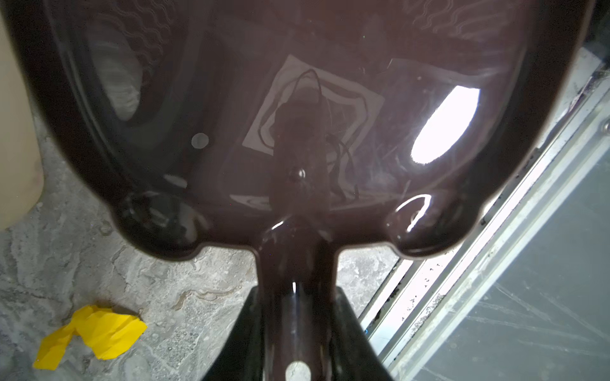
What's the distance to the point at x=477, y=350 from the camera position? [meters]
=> Approx. 0.222 m.
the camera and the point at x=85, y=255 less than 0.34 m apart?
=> Yes.
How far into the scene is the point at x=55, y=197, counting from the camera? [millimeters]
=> Approx. 178 mm.
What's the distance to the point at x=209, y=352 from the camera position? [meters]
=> Approx. 0.228 m.
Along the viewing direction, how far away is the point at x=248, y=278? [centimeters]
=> Approx. 20.2 cm.
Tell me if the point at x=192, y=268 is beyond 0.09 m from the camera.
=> Yes.
